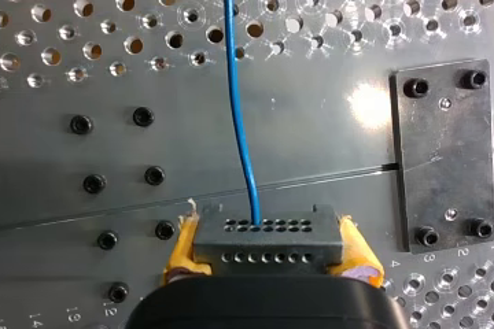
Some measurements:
How wide does the black plate measure? [cm] No need to be exact. Answer in a sentence. The real width of the black plate is roughly 5 cm.
Can u tell how long the black plate is
[cm] No need to be exact. Answer in a sentence. Taking its longest dimension, the black plate measures about 10 cm.
Where along the depth axis is the black plate, counting from the camera? [cm] No need to be exact. Answer in a sentence. The black plate is at a depth of 22 cm.
